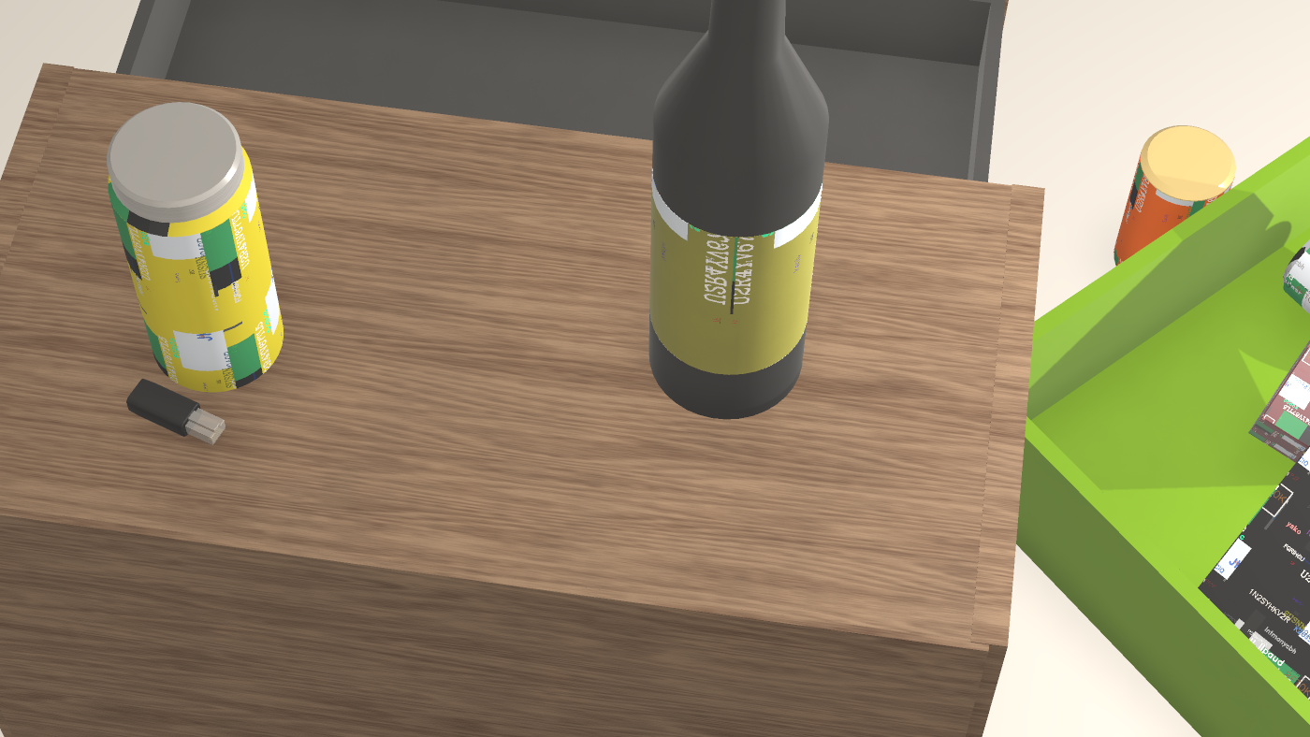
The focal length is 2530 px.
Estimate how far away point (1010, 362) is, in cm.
124.6
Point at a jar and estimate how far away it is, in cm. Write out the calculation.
Pixel: (196, 245)
Edge pixels: (128, 264), (263, 230)
Span in the image = √((263 − 128)² + (264 − 230)²) = 139 px
True span ≈ 6.3 cm
Distance = focal length × true span ÷ span in the image = 2530 × 6.3 ÷ 139 = 114.7 cm
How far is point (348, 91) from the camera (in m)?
1.446
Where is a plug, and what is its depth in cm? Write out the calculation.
Pixel: (174, 411)
Edge pixels: (132, 392), (220, 433)
Span in the image = √((220 − 132)² + (433 − 392)²) = 97 px
True span ≈ 4.9 cm
Distance = focal length × true span ÷ span in the image = 2530 × 4.9 ÷ 97 = 127.8 cm
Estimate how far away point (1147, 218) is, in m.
1.772
